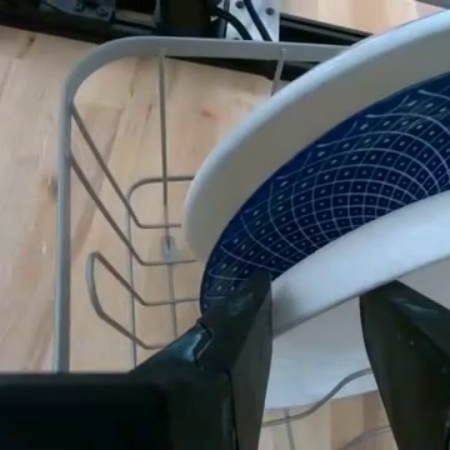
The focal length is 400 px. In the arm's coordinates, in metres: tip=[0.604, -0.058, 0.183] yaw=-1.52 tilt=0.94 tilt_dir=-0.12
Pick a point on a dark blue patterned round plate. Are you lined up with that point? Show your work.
Dark blue patterned round plate: pixel (424, 138)
Spot straight below the gripper: (314, 292)
Offset right in the image ≈ 0.035 m
Offset up in the image ≈ 0.049 m
Image right, in the arm's axes = (cos(yaw), sin(yaw)) = (cos(-1.52), sin(-1.52)) = (0.051, -0.999)
Image up, in the arm's axes = (-sin(yaw), cos(yaw)) = (0.999, 0.051)
Move = offset right × image right + offset up × image up = 0.035 × (0.051, -0.999) + 0.049 × (0.999, 0.051) = (0.051, -0.032) m
Target = tip + move = (0.604, -0.058) + (0.051, -0.032) = (0.655, -0.090) m
Distance to move = √(0.051² + (-0.032)²) = 0.060 m
Lined up (within 0.02 m)? 0.060 ≥ 0.02, so no
